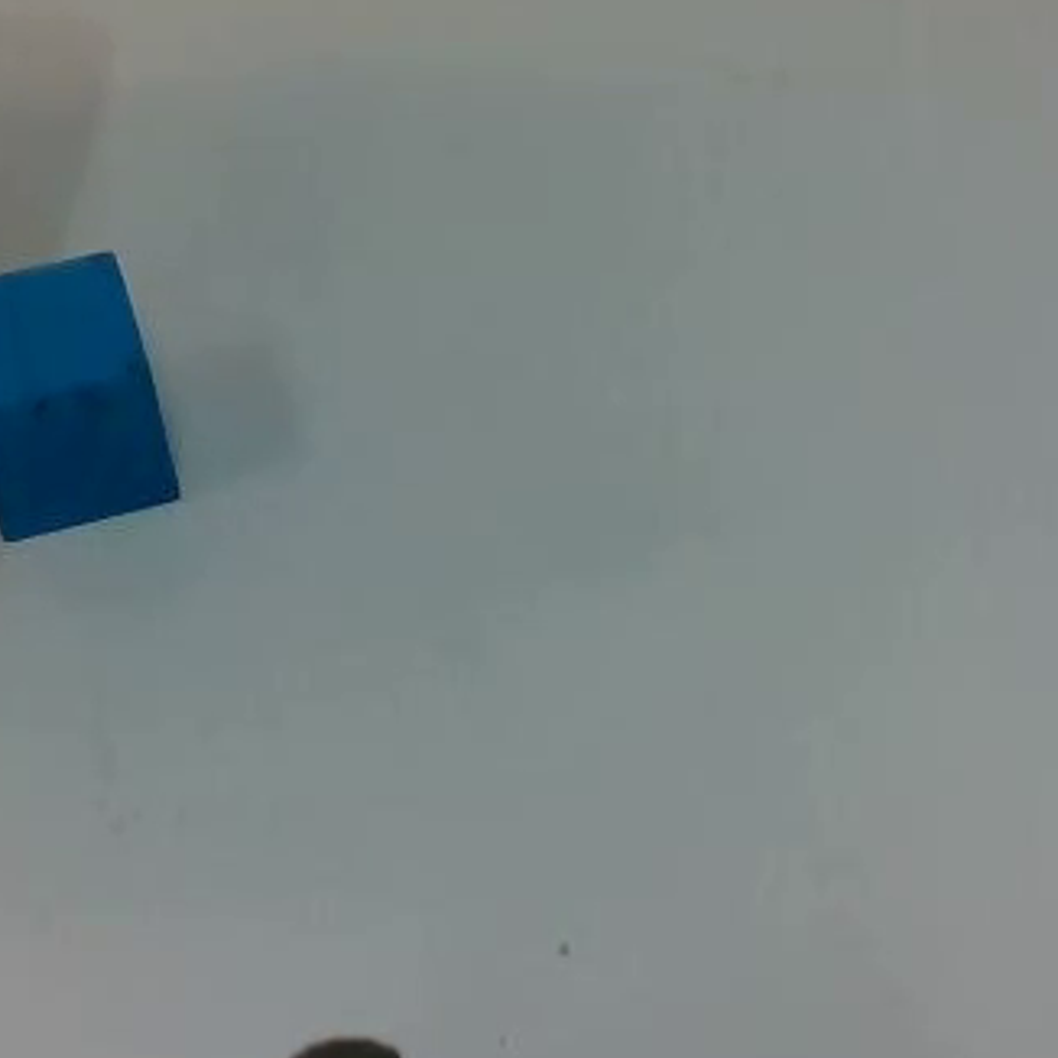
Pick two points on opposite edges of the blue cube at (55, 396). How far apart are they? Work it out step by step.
Physical size ≈ 6.8 cm
Edges: (24, 270), (87, 522)
Size in the image = √((87 − 24)² + (522 − 270)²) = 260 px
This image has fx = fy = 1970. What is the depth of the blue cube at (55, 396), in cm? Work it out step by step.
Distance from the camera = focal length × physical size / size in the image = 1970 × 6.8 / 260 = 51.5 cm
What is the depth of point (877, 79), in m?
0.649
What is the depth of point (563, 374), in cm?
56.5
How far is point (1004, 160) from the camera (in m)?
0.619
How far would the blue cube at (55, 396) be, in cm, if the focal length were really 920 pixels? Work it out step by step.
Distance from the camera = focal length × physical size / size in the image = 920 × 6.8 / 260 = 24.1 cm
